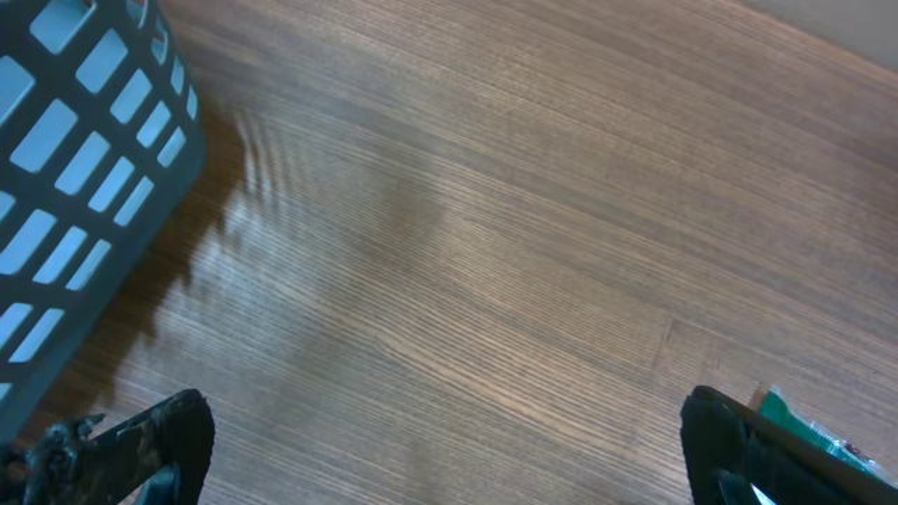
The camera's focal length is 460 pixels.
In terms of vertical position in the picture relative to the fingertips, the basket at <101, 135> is further up.
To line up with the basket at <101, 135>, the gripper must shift left.
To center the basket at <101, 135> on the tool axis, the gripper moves 14.3 cm left and 3.4 cm up.
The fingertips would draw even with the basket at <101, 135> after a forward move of 11.7 cm.
